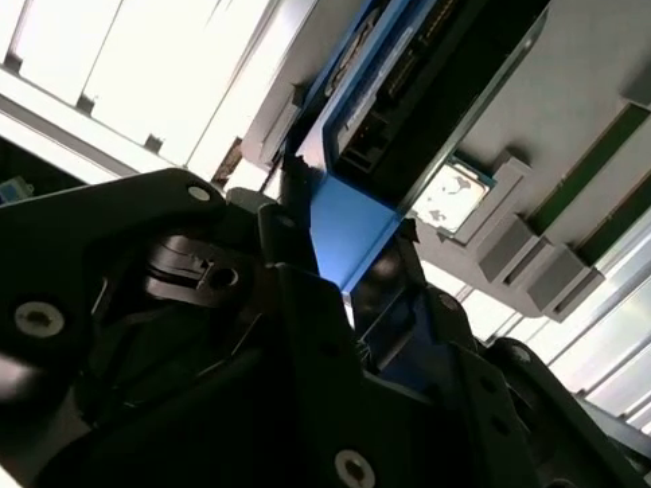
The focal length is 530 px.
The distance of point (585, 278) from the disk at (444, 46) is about 215 millimeters.
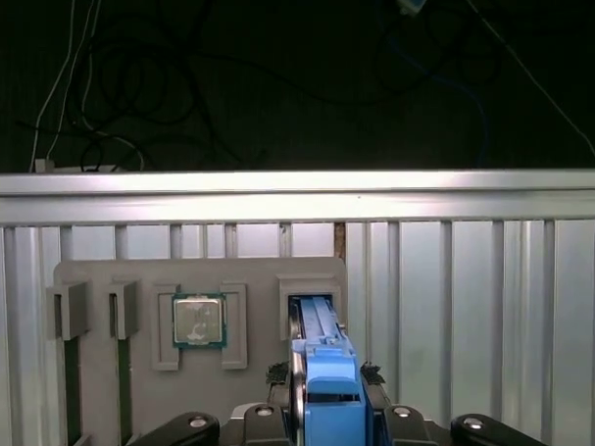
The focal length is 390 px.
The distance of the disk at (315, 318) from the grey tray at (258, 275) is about 89 millimeters.
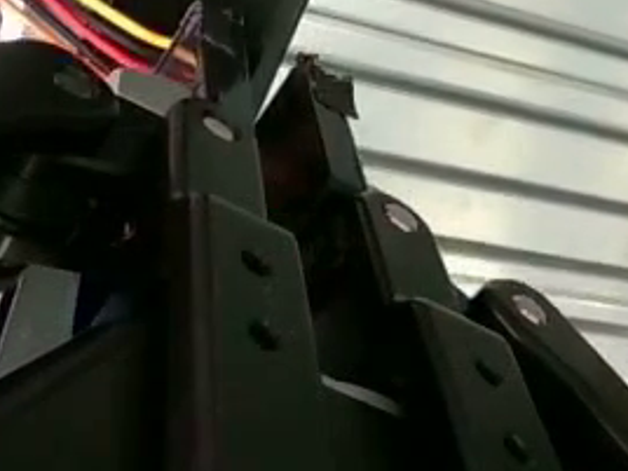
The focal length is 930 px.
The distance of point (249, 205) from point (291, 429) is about 36 millimeters.
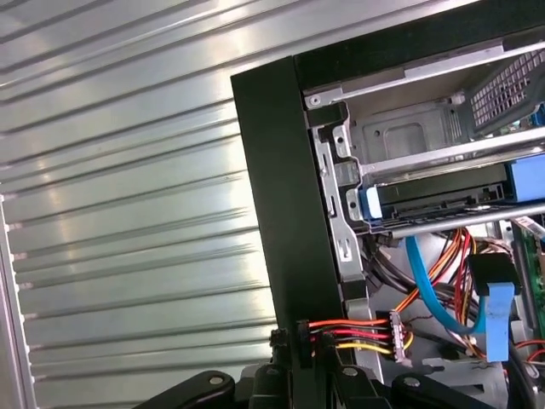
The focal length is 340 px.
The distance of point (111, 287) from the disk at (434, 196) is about 370 millimeters.
